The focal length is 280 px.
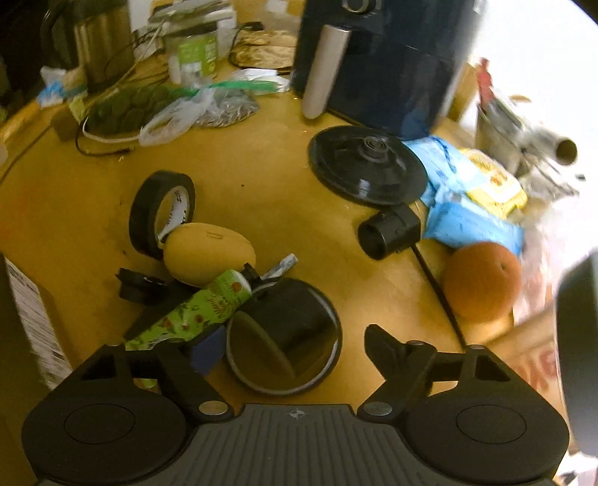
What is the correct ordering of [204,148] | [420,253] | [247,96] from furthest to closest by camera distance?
[247,96] → [204,148] → [420,253]

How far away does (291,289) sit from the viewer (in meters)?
0.179

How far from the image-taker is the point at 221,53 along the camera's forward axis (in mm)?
496

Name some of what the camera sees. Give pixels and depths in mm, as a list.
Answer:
- dark round cup-like container (284, 337): 157 mm
- green tube (202, 303): 173 mm

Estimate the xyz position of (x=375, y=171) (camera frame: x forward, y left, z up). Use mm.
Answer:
(297, -90, 101)

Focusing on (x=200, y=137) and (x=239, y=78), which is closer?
(x=200, y=137)

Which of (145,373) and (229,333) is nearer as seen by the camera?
(145,373)

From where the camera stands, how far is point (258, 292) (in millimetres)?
182

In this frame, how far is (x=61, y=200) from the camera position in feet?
0.835

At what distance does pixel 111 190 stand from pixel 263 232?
0.194m

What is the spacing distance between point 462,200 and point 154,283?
0.316 metres

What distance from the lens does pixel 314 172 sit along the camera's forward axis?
0.313 metres

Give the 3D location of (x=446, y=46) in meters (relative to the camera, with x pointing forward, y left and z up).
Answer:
(0.236, -0.188, 0.268)

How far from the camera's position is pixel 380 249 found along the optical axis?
0.245m

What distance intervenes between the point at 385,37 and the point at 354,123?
0.476ft

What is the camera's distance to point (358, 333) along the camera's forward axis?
0.220 m

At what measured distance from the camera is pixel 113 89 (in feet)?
1.374

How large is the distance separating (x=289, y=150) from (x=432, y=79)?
0.718ft
